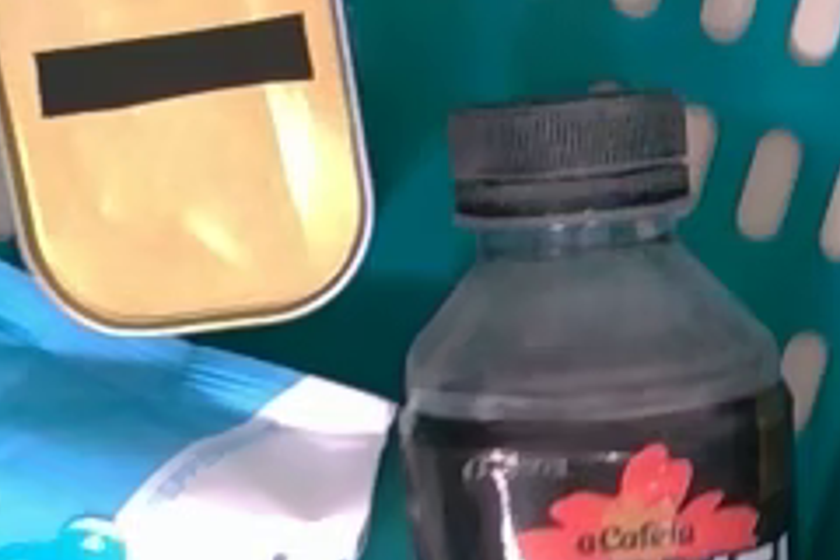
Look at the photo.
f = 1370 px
Input: Tell me if the black cap seen at (558, 159) would slide into a 3.1cm opening without touching the sides. True or false?
Output: True.
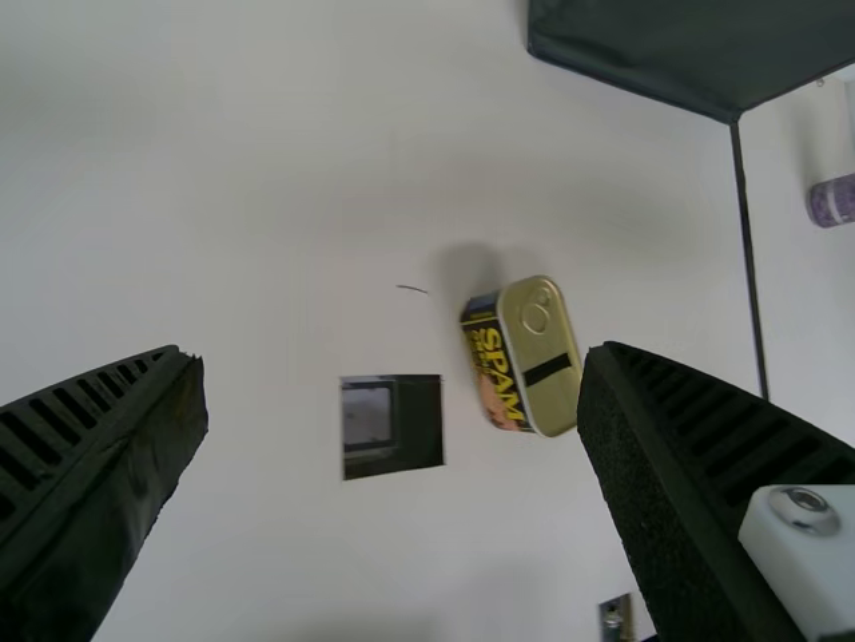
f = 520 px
Input: Tell me if the tin seen at (524, 353) would slide into a 4.7cm opening without touching the sides. True or false?
Output: False.
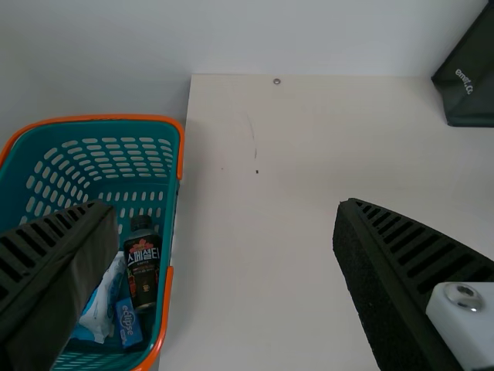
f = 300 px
Input: Tell me if the small blue packet seen at (127, 321) would slide into a 9cm opening without touching the sides. True or false?
Output: True.
